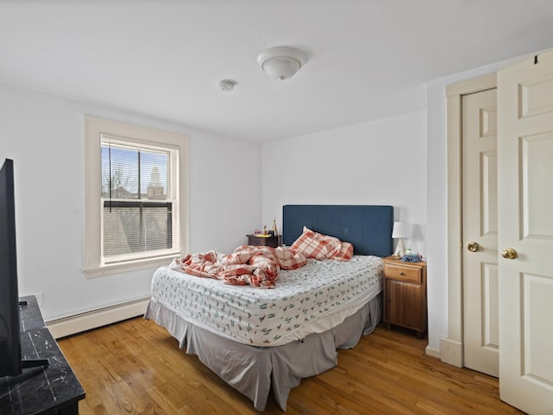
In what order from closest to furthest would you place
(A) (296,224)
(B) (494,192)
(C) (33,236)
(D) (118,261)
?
(B) (494,192), (C) (33,236), (D) (118,261), (A) (296,224)

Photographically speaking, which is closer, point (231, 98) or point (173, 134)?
point (231, 98)

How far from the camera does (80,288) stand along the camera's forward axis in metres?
3.07

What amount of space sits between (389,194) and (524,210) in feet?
5.98

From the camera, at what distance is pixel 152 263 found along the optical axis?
12.0ft

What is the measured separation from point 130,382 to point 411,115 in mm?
3955

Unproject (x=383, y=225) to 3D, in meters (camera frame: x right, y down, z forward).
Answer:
(1.35, 0.23, 3.58)

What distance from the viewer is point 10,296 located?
85cm

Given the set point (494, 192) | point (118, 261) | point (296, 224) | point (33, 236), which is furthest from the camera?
point (296, 224)

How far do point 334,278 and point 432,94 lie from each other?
1.91 m

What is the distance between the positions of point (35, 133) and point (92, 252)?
1339 mm

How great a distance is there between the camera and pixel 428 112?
261cm

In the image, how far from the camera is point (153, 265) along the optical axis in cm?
367

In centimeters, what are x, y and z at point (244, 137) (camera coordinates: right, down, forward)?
(-54, -117, 472)

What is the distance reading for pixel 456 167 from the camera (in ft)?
7.87

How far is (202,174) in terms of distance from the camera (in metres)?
4.25

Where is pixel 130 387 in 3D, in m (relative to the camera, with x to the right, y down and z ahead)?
(-1.11, 1.36, 2.12)

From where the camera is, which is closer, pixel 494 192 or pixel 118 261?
pixel 494 192

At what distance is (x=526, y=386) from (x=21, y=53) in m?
4.23

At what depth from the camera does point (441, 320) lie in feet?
8.22

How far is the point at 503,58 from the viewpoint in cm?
222

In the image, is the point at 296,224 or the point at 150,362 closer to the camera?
the point at 150,362

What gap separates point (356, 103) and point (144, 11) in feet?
7.44
